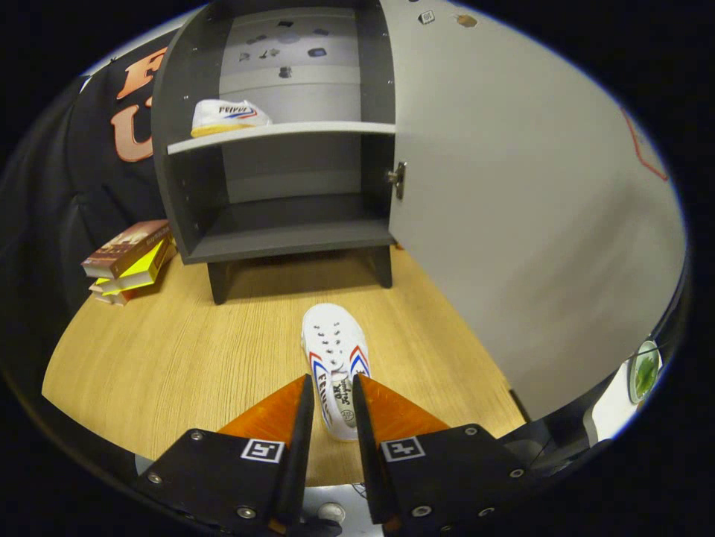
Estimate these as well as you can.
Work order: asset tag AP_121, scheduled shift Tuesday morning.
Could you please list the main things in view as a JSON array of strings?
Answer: ["cabinet", "open cabinet door", "shelf", "shoes", "stack of books", "wooden tabletop", "gripper fingers", "dark cloth with orange letters"]
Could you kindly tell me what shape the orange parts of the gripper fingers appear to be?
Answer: The orange parts of the gripper fingers look roughly triangular.
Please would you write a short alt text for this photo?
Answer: A two-fingered gripper reaches towards a white shoe on a wooden surface, in front of an open cabinet with another shoe on its shelf.
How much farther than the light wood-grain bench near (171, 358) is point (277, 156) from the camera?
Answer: Point (277, 156) is farther by 22.8 cm.
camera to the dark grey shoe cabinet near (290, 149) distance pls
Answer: 49.2 cm or so.
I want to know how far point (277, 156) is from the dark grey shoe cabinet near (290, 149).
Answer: approx 3.7 cm
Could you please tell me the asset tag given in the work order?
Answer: The asset tag given in the work order is AP_121.
